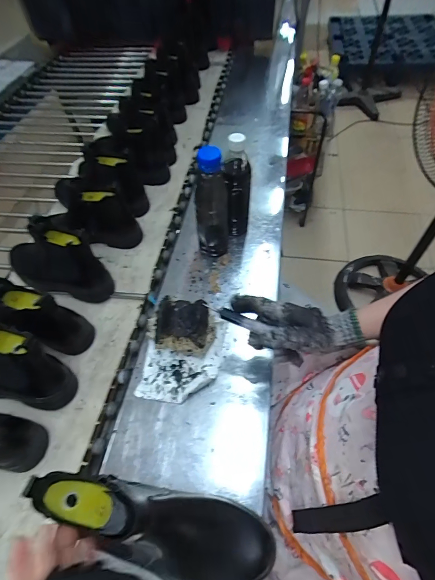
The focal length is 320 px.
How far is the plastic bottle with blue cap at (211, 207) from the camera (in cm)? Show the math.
Edges: (209, 144), (213, 257)
Physical size: about 21.3 cm
Size in the image = sqrt((213 - 209)^2 + (257 - 144)^2) = 113 px
Depth = focal length * physical size / size in the image = 320 * 21.3 / 113 = 60.3 cm
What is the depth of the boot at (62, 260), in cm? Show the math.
Edges: (19, 243), (109, 299)
Physical size: about 21.0 cm
Size in the image = sqrt((109 - 19)^2 + (299 - 243)^2) = 106 px
Depth = focal length * physical size / size in the image = 320 * 21.0 / 106 = 63.4 cm
